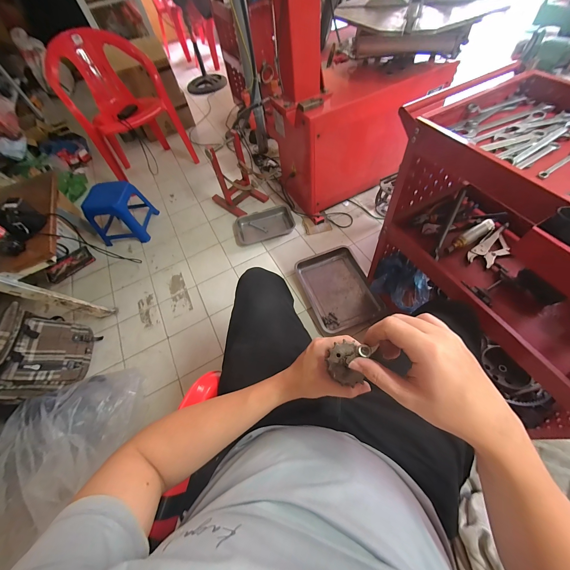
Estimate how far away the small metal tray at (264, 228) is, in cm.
138.6
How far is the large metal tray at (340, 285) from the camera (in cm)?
114.6
